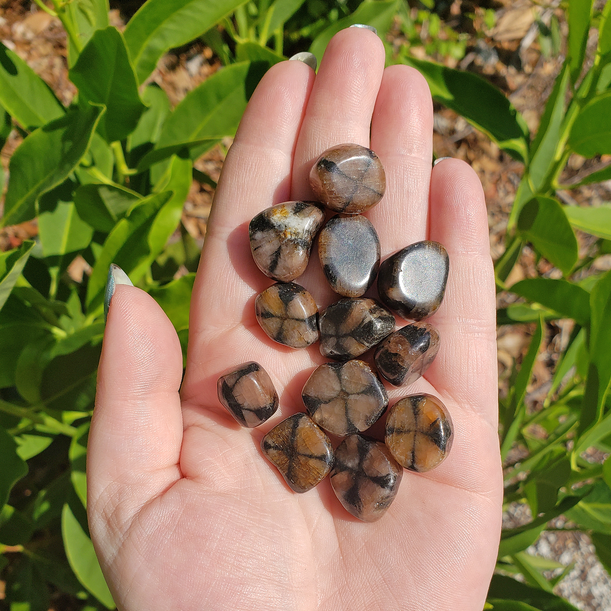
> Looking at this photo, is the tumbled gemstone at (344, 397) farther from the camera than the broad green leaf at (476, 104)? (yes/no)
No
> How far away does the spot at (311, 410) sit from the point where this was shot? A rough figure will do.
It's roughly 7 in from the lens.
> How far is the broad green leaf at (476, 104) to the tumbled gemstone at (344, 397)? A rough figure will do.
Roughly 3 in.
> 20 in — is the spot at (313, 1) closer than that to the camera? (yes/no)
Yes
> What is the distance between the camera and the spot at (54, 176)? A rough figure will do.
The camera is 7 in from the spot at (54, 176).
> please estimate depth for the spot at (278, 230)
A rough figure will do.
That's 7 in.
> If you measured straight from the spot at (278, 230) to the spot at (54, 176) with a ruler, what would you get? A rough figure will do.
2 in
